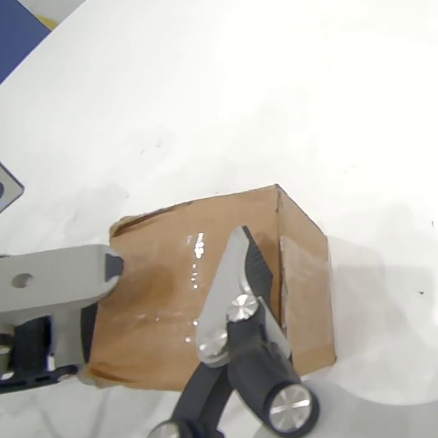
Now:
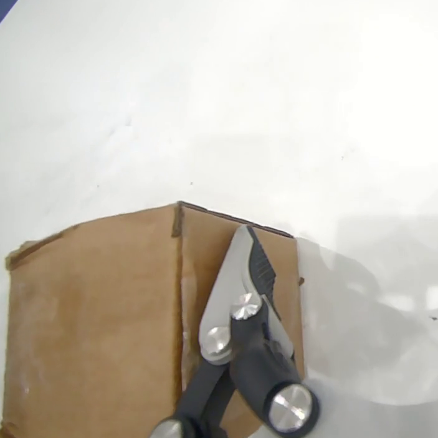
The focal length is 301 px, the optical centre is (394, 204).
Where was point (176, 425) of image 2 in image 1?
on the gripper
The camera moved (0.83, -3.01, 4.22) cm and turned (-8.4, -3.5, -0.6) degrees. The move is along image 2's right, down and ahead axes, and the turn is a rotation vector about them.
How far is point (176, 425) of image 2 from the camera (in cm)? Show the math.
Match in image 1: it moves with the camera, so can't triangulate
Depth: about 6.1 cm
